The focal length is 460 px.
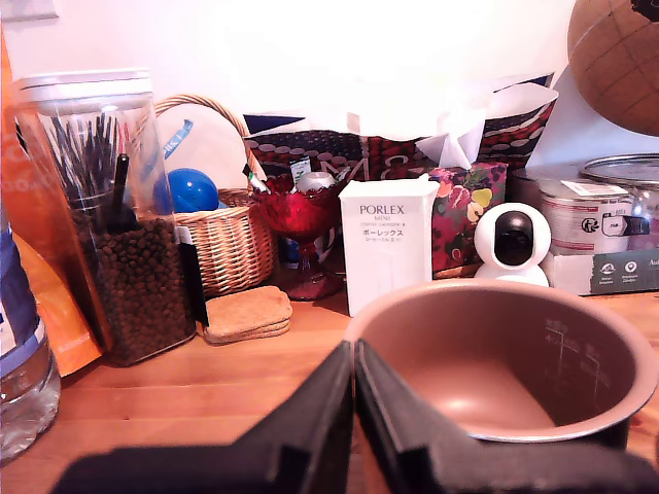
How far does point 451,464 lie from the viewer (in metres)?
0.054

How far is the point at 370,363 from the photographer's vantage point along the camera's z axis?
0.113 meters

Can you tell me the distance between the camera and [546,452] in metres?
0.055

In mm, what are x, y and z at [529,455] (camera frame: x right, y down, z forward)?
(23, 25, 55)

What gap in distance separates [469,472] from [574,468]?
0.039 ft

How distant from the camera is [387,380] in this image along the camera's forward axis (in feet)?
0.341

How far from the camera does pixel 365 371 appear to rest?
0.109 metres

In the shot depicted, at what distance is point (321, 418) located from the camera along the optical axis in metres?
0.088

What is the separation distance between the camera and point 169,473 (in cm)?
5.4

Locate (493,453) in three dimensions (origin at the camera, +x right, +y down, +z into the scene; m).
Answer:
(0.019, 0.025, 0.056)

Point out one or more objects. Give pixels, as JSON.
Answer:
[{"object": "pot", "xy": [577, 412]}]

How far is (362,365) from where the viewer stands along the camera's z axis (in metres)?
0.112
